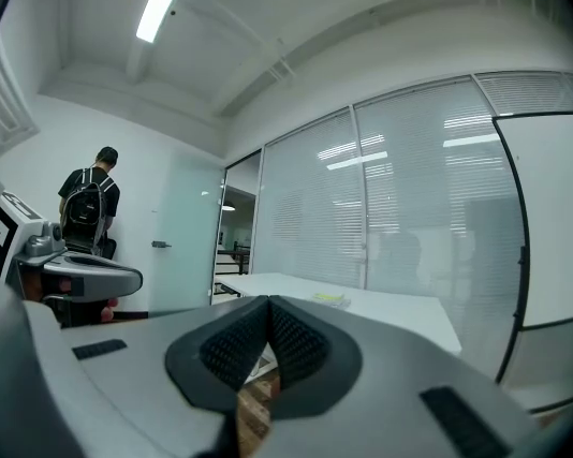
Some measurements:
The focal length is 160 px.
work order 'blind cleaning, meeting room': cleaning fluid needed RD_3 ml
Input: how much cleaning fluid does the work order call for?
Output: RD_3 ml
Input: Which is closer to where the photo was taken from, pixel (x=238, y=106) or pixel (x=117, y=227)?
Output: pixel (x=117, y=227)
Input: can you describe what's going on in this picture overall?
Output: it's a wide-angle view of a white office-like room with a long white table and big glass panels with blinds behind them. a person in dark clothes and a cap is standing on the left with their back to the camera, wearing a backpack. part of a gray gripper with black textured fingers fills the bottom of the view.
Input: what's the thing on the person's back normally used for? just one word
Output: carrying
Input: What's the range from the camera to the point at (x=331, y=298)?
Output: 72.0 centimetres
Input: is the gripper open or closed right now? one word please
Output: closed
